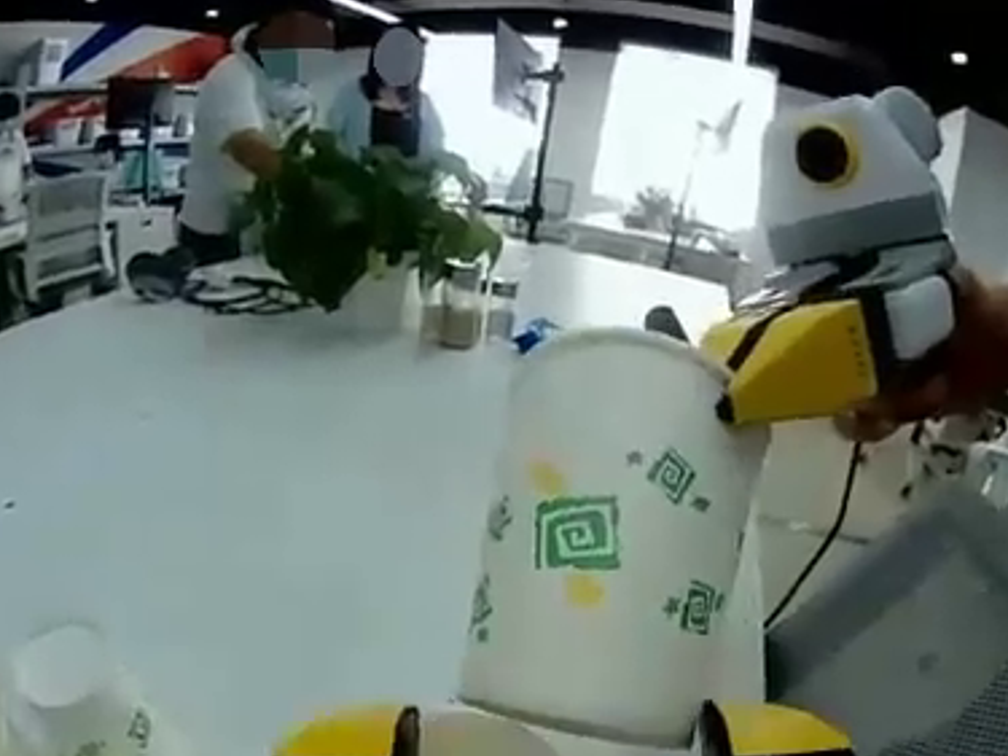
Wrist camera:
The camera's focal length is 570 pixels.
After mirroring the image horizontally, which of the two has the smaller x coordinate, the paper cup near [627, 482] or the plant near [340, 213]? the paper cup
If the true camera distance of the plant near [340, 213] were mistakenly recorded as the distance of the paper cup near [627, 482], would the recorded value for the paper cup near [627, 482] be too low or too high? too high
Which way would a fan aimed from the paper cup near [627, 482] at the plant near [340, 213] push the air, left or right as seen by the camera? left
